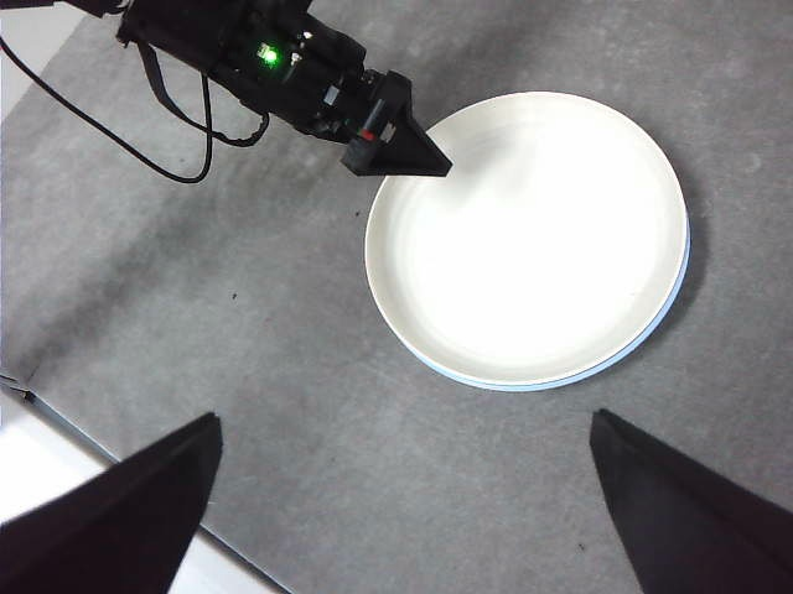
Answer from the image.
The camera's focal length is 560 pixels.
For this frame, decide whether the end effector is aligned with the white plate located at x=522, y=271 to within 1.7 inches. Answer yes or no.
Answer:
no
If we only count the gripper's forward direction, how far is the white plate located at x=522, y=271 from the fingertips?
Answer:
The white plate located at x=522, y=271 is 25.3 centimetres ahead.
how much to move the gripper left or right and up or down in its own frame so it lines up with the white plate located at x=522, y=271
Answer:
It's 7.8 centimetres right and 4.9 centimetres down in the gripper's frame.
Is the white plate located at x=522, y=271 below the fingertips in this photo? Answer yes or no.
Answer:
No.
